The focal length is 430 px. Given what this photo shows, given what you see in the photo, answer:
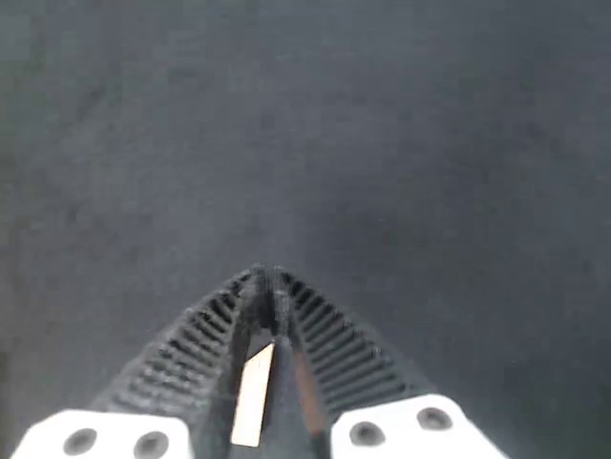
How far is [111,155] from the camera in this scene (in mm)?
162

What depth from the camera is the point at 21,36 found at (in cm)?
16.4

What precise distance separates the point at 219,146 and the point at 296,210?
38 millimetres

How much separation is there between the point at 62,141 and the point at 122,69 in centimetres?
3.5

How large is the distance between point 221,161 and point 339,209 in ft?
0.156

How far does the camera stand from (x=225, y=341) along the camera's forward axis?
96mm

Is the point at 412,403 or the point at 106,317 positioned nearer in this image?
the point at 412,403

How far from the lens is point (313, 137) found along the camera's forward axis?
0.163 meters

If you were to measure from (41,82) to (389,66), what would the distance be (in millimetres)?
131

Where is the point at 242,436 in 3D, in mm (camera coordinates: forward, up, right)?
(156, -76, -20)

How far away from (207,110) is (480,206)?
0.356 feet

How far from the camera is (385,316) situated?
159 millimetres

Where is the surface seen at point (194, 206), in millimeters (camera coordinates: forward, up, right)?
(161, 6, -39)

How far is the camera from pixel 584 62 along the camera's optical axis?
0.547 feet

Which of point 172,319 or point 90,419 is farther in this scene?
point 172,319

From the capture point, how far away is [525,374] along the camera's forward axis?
0.520 ft

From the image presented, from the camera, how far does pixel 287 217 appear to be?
0.529 feet

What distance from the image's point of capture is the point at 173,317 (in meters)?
0.158

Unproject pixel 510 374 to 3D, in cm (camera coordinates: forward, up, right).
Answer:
(15.8, -5.5, 7.6)

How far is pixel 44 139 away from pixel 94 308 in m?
0.065

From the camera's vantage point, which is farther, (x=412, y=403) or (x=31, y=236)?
(x=31, y=236)
